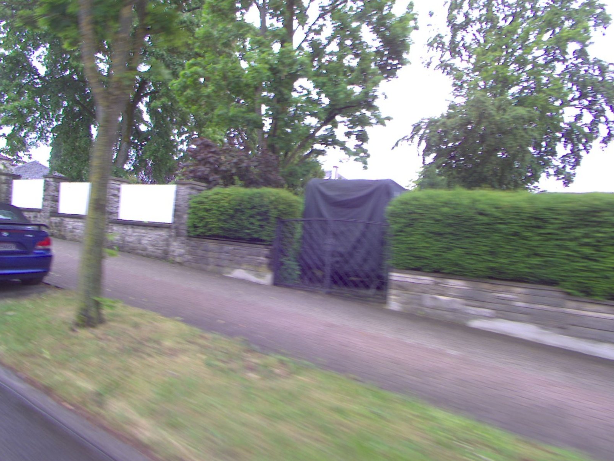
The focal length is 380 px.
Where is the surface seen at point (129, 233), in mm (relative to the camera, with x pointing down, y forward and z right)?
(91, 11339, -5210)

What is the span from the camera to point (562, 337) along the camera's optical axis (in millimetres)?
5524

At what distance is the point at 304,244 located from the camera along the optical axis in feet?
30.1

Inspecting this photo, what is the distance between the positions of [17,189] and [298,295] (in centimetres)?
1395

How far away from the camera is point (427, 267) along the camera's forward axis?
6662mm

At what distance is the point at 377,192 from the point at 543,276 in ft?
12.1

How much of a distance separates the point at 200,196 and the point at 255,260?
8.60 ft

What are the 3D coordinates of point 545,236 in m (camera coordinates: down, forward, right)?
(0.09, 5.65, 3.64)

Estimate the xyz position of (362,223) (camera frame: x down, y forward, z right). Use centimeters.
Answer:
(-15, 757, 111)

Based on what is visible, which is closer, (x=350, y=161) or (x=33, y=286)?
(x=33, y=286)

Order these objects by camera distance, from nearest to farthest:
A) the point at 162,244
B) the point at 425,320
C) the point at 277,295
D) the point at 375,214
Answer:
the point at 425,320 → the point at 277,295 → the point at 375,214 → the point at 162,244

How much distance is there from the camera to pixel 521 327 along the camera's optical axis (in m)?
5.85

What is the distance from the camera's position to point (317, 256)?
8.97m

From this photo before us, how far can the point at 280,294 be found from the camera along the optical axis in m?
7.67

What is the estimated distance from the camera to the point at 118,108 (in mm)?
4589

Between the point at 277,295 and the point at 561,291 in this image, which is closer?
the point at 561,291

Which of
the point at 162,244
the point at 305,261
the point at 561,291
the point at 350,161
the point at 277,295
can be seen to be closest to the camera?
the point at 561,291

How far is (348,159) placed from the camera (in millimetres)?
13949

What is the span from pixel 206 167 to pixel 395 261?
7252 millimetres

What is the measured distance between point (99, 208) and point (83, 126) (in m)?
21.8

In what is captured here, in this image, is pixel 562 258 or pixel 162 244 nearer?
pixel 562 258

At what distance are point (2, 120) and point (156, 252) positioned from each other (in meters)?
14.2

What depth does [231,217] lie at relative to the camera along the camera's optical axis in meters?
9.28
